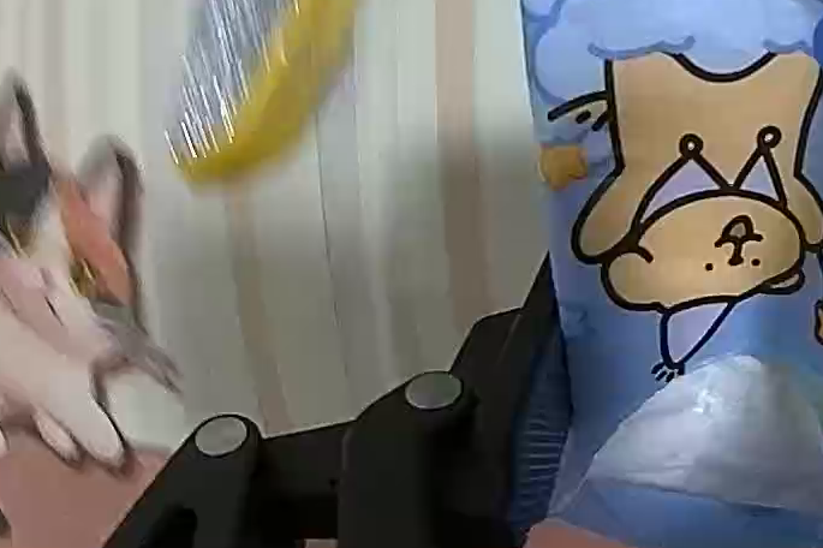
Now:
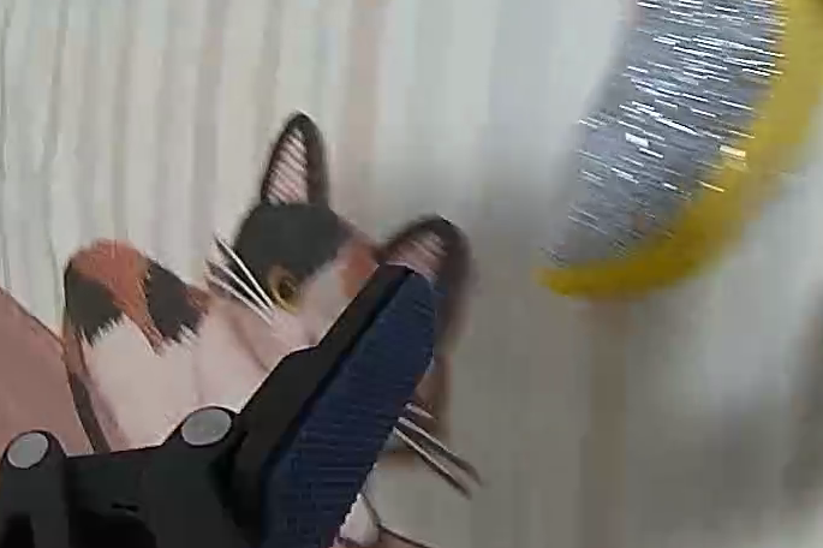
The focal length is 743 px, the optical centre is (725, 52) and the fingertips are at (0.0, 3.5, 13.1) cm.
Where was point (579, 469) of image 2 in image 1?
[235, 341]
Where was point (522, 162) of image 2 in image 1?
[156, 86]
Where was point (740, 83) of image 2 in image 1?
out of view
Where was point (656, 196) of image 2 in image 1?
[234, 92]
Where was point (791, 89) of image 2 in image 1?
out of view
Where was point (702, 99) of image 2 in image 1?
[252, 11]
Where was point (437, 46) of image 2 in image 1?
[97, 9]
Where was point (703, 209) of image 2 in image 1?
[265, 97]
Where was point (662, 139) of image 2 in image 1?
[233, 47]
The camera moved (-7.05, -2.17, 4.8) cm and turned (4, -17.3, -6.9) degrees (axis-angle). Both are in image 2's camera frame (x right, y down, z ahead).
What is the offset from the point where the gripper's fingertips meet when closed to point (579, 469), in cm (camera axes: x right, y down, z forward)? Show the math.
In image 1: (235, 341)
Lens distortion: noticeable, but triangulation still works here
Corrected for the turn = (235, 341) rotated by (-4, 17.3, 6.9) degrees = (474, 315)
Disparity in y = 315 − 469 = -154 px
Pixels from centre = 315 − 52 = 263 px
Depth = (focal length × move down − pixels from centre × move ahead) / disparity = (743 × (-2.17) − 263 × 4.8) / (-154) = (-1612.31 − 1262.4) / (-154) = -2874.71 / (-154) = 18.7 cm
Right of the camera ≈ -4.2 cm
Down from the camera ≈ 12.0 cm
From the fingertips = (right, down, depth) − fingertips = (-4.2, 12.0, 18.7) − (0.0, 3.5, 13.1) = (-4.2, 8.5, 5.6) cm
Between the fingers? no
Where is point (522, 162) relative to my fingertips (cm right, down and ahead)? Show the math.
In image 1: (156, 86)
Lens distortion: too large to triangulate
Depth by eye ≈ 19.8 cm
Right of the camera ≈ -5.6 cm
Down from the camera ≈ 3.0 cm
From the fingertips = (right, down, depth) − fingertips = (-5.6, 3.0, 19.8) − (0.0, 3.5, 13.1) = (-5.6, -0.5, 6.7) cm
Between the fingers? no
